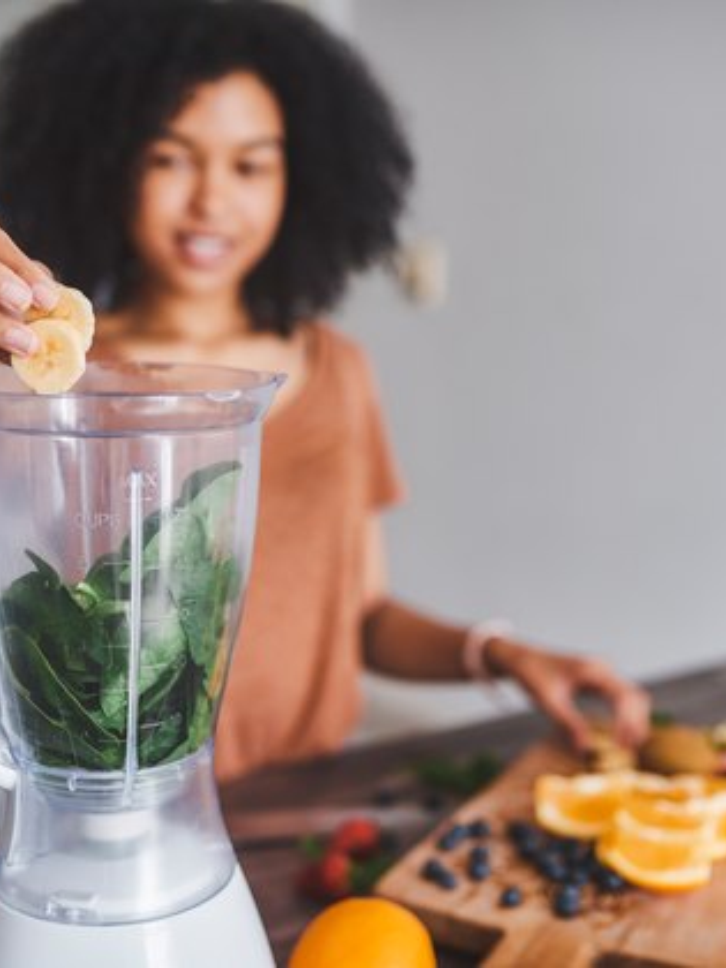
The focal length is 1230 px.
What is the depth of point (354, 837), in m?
1.019
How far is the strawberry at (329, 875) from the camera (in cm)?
94.9
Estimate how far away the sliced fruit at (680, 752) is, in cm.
114.3
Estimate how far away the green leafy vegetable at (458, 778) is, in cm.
118.5
